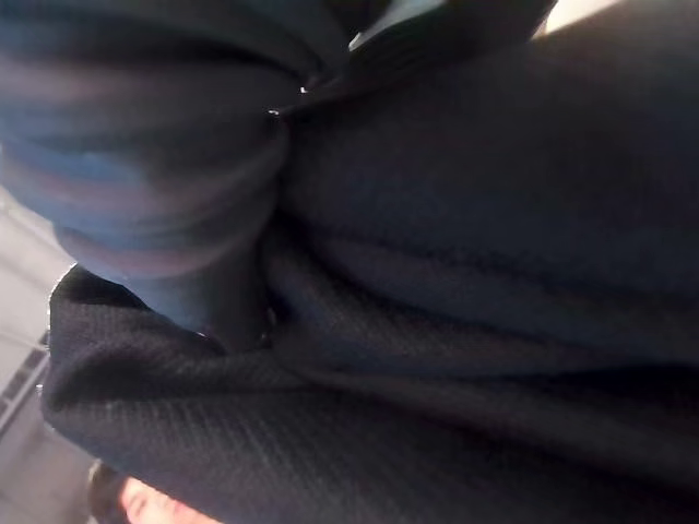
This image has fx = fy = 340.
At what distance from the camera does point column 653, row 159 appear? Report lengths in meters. Roughly 0.064 meters from the viewpoint.
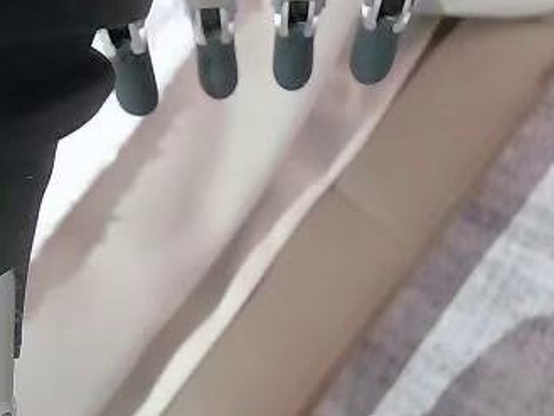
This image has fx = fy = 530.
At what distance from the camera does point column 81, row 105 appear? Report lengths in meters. Roughly 0.066 meters from the viewpoint.
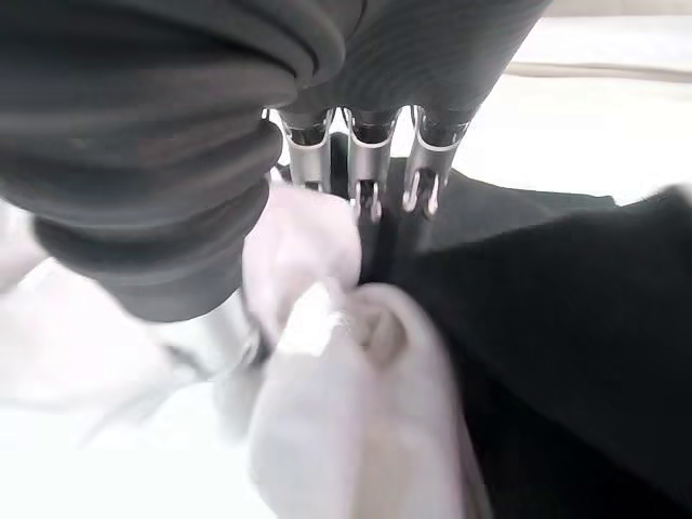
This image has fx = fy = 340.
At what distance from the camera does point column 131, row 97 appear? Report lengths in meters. Roughly 0.044 meters from the viewpoint.
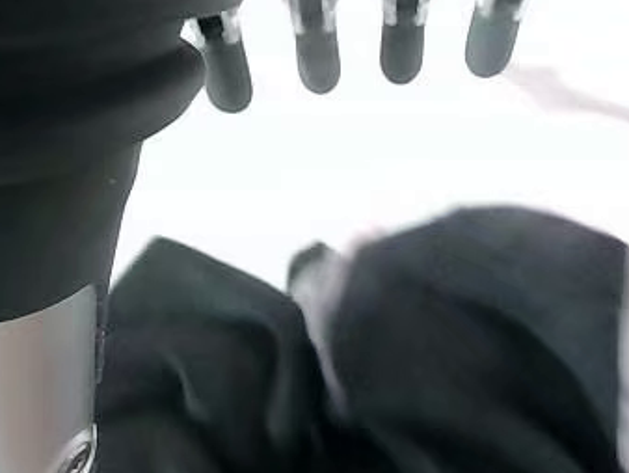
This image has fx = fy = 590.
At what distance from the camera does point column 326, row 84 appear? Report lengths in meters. Roughly 0.168 meters from the viewpoint.
